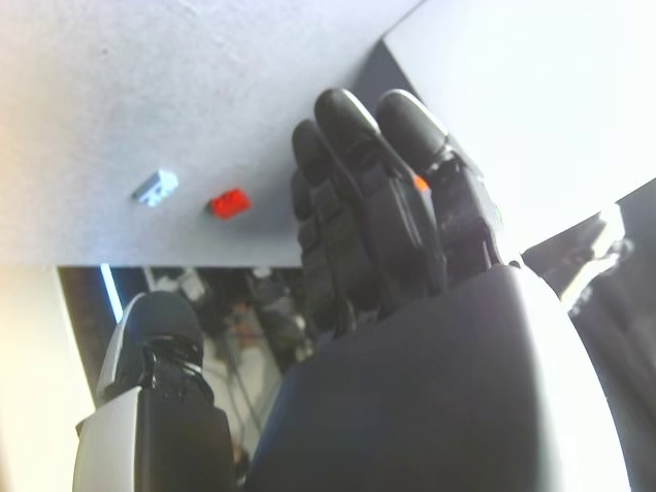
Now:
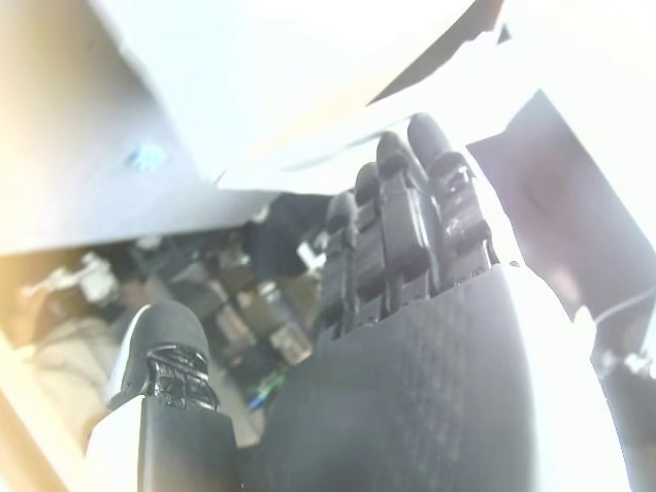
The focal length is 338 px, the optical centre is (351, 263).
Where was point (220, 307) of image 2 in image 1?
[300, 342]
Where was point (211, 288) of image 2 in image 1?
[296, 323]
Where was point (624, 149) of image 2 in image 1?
out of view
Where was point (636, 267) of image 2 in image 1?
out of view
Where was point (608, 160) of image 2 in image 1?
out of view
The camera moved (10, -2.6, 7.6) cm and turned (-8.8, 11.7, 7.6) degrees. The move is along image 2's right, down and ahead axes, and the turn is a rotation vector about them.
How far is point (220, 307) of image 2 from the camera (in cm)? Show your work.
Match in image 1: (300, 342)
Lens distortion: small
Without the rotation = (300, 342) rotated by (8.8, -11.7, -7.6) degrees = (237, 302)
Parallax in x = 237 − 220 = 17 px
Pixels from centre = 237 − 351 = -114 px
Depth = (focal length × move right − pixels from centre × move ahead) / parallax = (338 × 10 − (-114) × 7.6) / 17 = (3380 − (-866.4)) / 17 = 4246.4 / 17 = 249.8 cm
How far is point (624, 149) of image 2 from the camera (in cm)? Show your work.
Match in image 1: out of view, so can't triangulate
Depth ≈ 37.2 cm
